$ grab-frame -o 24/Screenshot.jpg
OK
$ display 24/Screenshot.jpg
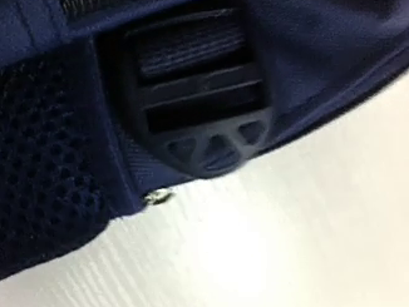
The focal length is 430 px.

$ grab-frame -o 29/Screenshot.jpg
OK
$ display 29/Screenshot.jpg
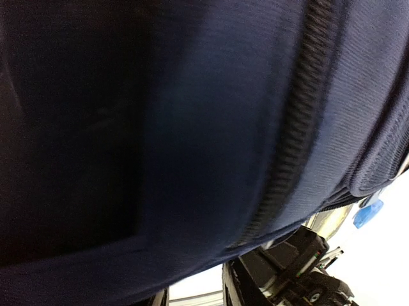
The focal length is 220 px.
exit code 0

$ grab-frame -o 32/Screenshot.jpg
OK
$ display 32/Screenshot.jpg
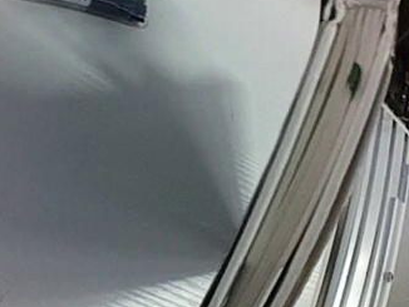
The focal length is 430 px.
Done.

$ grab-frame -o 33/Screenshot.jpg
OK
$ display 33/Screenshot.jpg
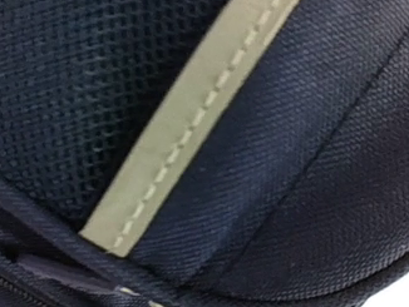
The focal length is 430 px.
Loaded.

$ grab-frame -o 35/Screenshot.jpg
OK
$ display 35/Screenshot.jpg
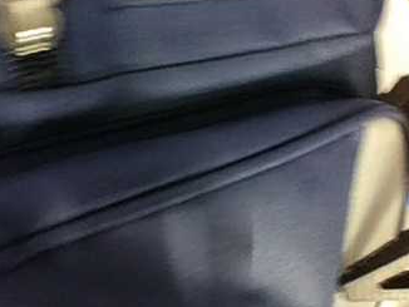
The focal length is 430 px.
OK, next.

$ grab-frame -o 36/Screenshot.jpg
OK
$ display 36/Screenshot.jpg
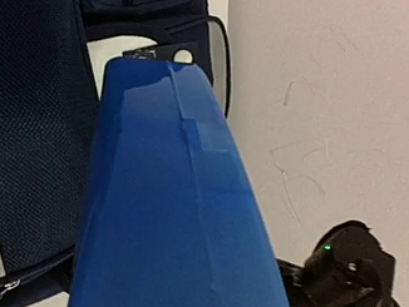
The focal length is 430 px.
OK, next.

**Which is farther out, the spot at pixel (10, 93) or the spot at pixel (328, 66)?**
The spot at pixel (328, 66).

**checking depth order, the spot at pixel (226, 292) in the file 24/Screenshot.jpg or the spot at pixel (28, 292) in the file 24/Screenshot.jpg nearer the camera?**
The spot at pixel (28, 292) in the file 24/Screenshot.jpg.

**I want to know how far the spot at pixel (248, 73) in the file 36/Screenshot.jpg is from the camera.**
78 cm.

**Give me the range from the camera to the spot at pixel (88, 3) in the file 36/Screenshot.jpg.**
26 cm.

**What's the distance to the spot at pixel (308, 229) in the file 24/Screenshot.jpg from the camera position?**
18 cm.

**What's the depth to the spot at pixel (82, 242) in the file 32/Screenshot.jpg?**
24 cm.

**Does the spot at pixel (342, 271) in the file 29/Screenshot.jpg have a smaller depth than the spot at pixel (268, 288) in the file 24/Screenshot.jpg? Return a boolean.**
False

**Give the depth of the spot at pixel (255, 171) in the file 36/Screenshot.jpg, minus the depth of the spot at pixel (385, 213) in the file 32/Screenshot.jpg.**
38 cm.

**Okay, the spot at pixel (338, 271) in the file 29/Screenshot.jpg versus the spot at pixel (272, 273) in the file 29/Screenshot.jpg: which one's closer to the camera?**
The spot at pixel (272, 273) in the file 29/Screenshot.jpg.

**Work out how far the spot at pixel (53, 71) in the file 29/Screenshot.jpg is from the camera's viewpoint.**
4 cm.

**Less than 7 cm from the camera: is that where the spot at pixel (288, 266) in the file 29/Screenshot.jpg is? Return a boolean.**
False

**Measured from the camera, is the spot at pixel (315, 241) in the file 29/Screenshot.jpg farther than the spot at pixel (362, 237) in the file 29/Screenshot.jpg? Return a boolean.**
False

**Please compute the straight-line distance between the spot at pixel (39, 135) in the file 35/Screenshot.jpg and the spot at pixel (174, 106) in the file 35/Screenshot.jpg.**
4 cm.

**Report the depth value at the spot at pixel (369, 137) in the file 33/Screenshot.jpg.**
8 cm.

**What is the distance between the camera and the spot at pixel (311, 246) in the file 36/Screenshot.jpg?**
76 cm.

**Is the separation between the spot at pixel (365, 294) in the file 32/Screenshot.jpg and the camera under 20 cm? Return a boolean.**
False

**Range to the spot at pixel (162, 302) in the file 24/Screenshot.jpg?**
16 cm.

